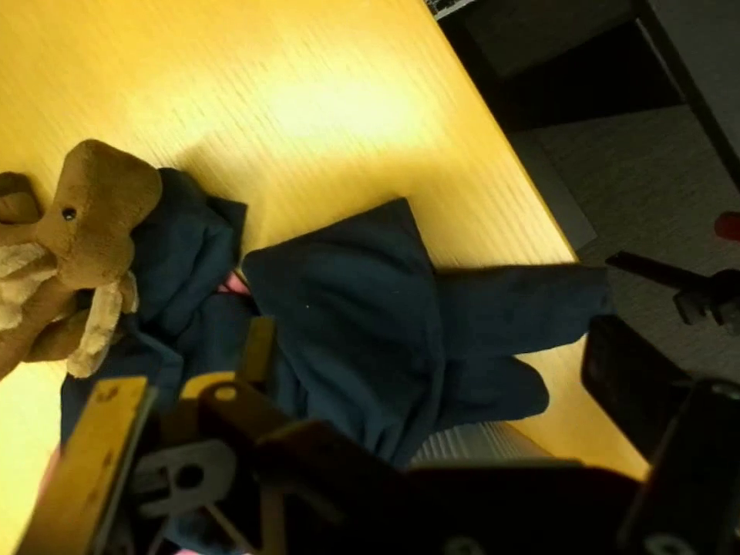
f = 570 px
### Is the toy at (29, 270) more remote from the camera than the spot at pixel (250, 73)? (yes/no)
no

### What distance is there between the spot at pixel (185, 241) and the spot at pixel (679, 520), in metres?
approximately 0.288 m

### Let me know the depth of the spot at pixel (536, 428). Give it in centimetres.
approximately 41.0 cm

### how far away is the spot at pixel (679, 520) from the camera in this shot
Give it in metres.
approximately 0.076 m

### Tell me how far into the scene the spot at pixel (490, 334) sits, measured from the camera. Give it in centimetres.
approximately 36.4 cm

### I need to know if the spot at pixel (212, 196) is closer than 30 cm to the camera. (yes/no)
no

